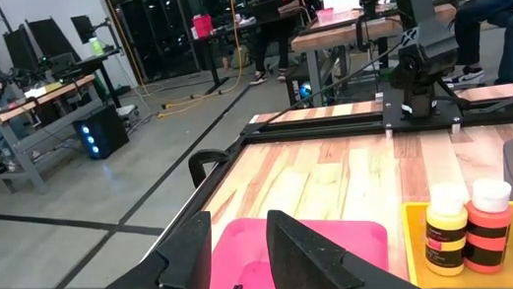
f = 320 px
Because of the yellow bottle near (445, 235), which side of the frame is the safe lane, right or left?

Left.

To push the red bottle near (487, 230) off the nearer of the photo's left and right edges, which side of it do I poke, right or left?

Left.

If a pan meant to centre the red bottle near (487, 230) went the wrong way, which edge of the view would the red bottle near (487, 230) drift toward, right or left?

Right.

